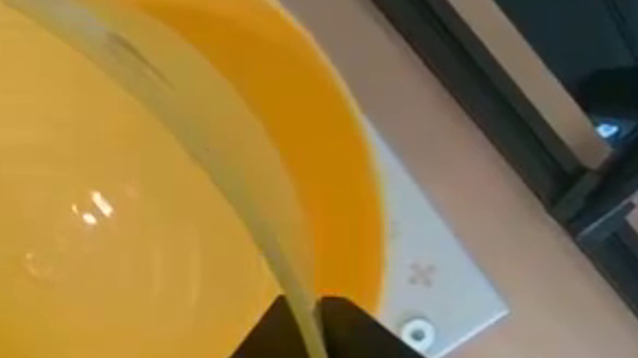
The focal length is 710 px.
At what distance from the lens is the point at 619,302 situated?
0.331 metres

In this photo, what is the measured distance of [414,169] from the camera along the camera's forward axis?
314 millimetres

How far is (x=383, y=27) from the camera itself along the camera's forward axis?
305 mm

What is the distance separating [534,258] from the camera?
1.060 feet

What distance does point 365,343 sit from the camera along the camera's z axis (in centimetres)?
8.8

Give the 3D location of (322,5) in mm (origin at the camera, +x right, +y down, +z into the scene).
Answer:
(0, -71, 300)

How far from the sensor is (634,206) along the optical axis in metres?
0.320

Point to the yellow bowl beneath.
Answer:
[199, 12]

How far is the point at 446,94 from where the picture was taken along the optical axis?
1.020 feet

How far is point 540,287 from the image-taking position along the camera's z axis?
1.067ft
